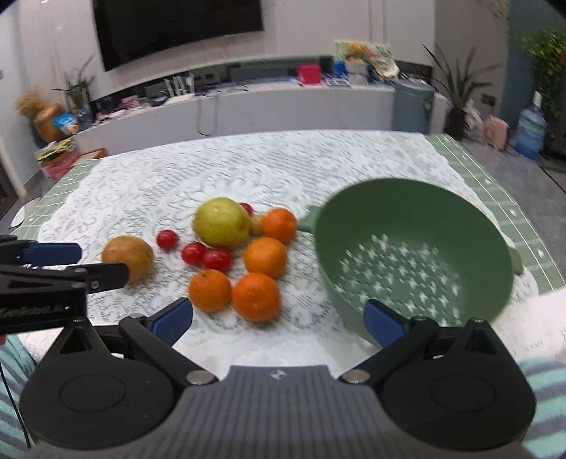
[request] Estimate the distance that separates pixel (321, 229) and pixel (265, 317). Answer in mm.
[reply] 97
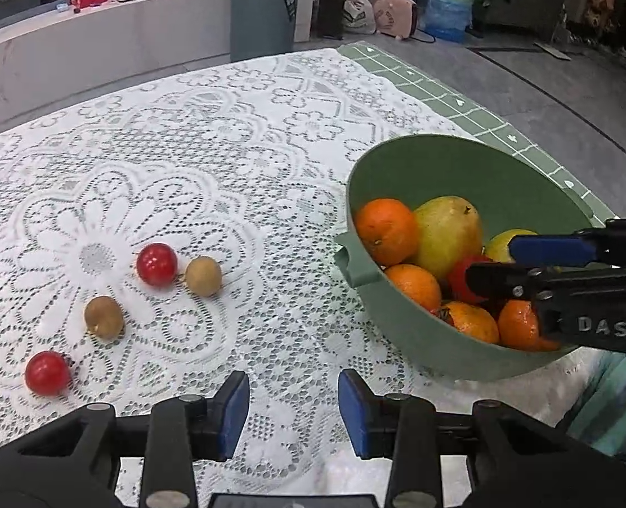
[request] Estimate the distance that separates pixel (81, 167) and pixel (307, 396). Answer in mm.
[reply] 315
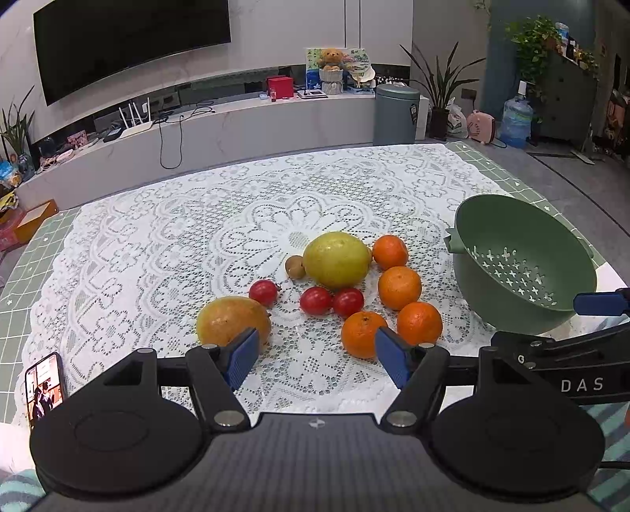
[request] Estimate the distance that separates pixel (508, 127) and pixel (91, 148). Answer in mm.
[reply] 2988
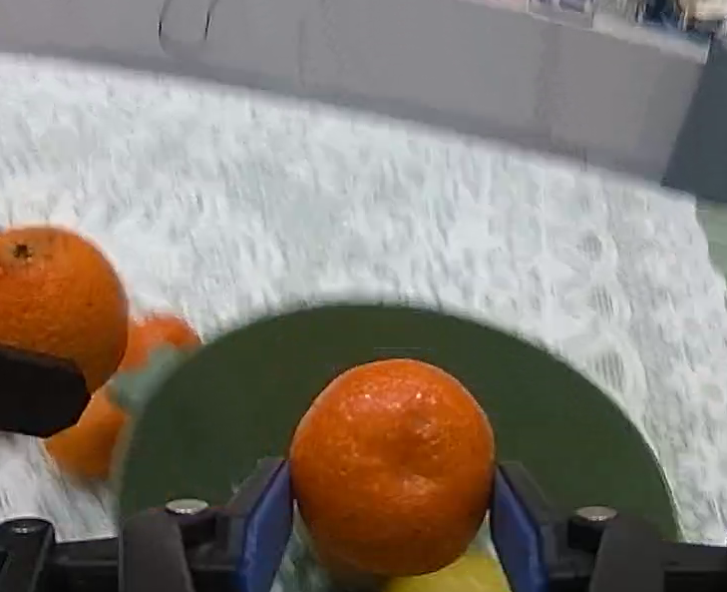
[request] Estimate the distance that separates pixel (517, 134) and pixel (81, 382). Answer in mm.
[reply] 1639
